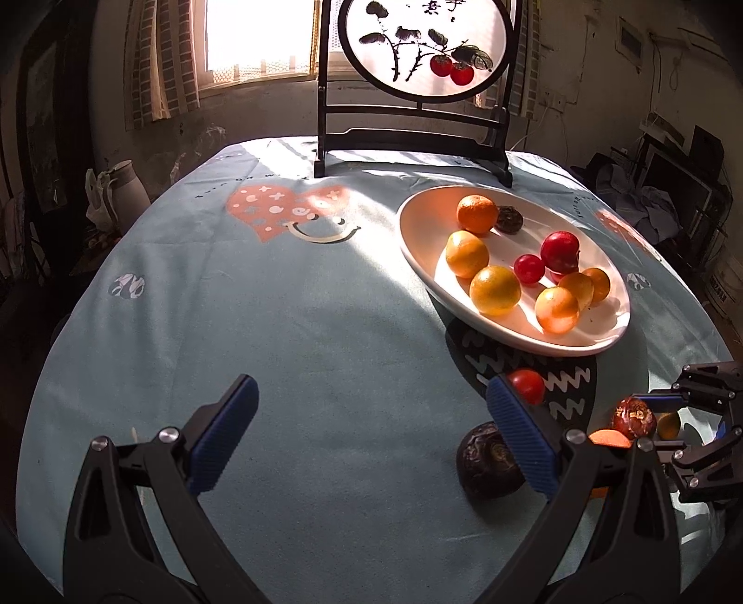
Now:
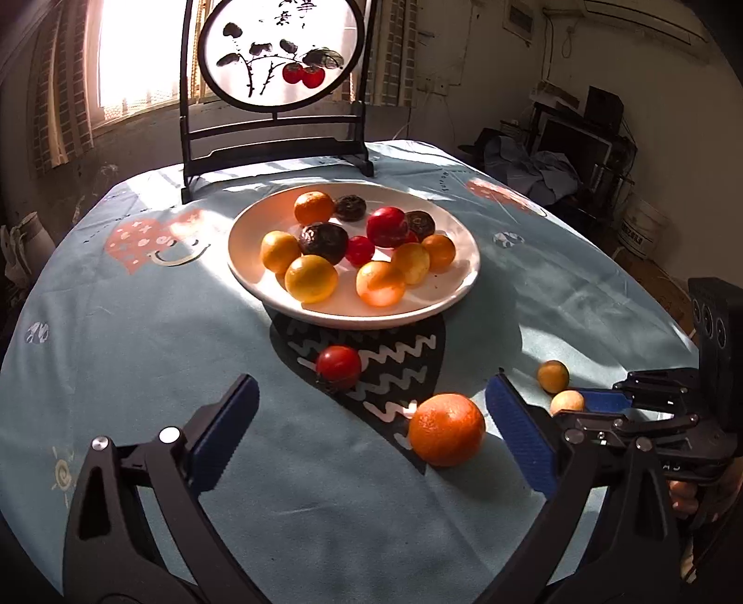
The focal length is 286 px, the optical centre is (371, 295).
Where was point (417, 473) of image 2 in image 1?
hidden
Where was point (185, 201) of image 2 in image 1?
[318, 174]
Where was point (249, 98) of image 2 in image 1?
[393, 82]
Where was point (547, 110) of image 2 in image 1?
[655, 144]
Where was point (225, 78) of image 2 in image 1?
[368, 57]
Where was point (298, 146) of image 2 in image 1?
[438, 141]
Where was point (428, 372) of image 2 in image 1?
[585, 405]
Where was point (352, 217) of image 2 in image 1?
[509, 230]
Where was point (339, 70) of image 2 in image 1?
[488, 72]
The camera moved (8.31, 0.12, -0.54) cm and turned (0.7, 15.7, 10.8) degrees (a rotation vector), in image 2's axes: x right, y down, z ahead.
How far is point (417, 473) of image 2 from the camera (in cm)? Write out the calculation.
In image 1: hidden, so can't triangulate
Depth ≈ 14.4 cm
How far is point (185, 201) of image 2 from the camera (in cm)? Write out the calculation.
In image 1: (318, 174)
Lens distortion: too large to triangulate
Depth ≈ 37.9 cm
